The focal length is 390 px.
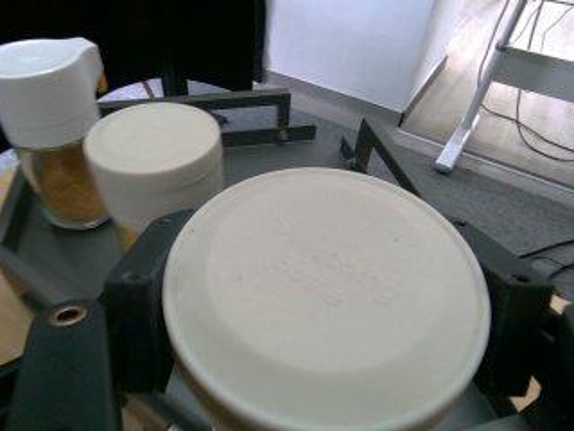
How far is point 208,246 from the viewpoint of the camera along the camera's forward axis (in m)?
0.077

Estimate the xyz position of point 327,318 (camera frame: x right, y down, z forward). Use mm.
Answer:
(7, 18, 67)

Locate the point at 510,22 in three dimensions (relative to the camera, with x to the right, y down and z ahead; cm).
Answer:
(90.5, -78.4, 160.9)

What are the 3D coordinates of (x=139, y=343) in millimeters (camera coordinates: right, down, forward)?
(-27, 23, 70)

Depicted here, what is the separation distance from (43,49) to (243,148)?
0.187 m

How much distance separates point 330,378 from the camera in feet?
0.196

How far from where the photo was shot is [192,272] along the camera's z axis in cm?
7.3

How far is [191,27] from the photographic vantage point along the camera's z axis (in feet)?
4.838

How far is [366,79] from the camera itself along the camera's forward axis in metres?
1.906

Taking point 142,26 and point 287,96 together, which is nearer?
point 287,96

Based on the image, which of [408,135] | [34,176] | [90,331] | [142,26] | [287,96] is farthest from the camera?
[408,135]

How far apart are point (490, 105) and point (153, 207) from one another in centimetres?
235.1

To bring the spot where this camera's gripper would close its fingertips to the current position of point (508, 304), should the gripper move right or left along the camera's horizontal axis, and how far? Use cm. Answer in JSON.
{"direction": "right", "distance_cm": 3.5}

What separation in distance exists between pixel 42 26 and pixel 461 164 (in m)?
1.686

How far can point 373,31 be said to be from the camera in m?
1.758

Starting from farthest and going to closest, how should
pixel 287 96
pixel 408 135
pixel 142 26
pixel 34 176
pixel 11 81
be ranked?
pixel 408 135
pixel 142 26
pixel 287 96
pixel 34 176
pixel 11 81

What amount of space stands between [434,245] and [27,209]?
31.7 cm

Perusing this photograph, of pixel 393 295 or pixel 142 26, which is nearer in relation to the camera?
pixel 393 295

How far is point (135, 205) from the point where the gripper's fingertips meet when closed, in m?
0.077

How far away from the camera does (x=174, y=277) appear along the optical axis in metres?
0.073

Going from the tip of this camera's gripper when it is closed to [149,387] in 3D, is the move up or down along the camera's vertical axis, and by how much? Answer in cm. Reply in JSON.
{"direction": "down", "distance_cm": 2.6}

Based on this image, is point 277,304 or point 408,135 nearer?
point 277,304

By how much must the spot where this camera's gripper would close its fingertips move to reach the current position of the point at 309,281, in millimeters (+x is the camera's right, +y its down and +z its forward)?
(0, 5, -41)

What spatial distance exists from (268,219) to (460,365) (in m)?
0.043

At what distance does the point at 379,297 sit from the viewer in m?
0.070

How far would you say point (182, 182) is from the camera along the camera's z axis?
0.491 ft
